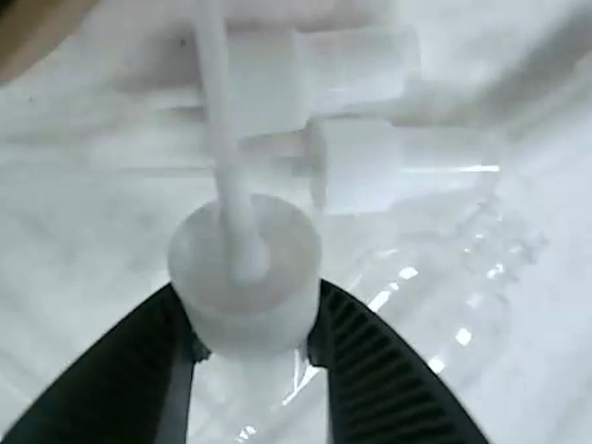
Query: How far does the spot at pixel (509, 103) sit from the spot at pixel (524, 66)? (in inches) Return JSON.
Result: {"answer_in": 0.4}
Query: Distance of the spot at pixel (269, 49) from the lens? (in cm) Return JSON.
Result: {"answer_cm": 14.0}
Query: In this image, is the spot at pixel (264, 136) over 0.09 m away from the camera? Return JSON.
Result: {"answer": true}
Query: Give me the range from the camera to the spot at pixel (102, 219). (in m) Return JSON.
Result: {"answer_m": 0.158}
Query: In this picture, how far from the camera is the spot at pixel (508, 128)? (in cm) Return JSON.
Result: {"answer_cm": 15.6}
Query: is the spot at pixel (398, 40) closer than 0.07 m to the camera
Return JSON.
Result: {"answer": false}
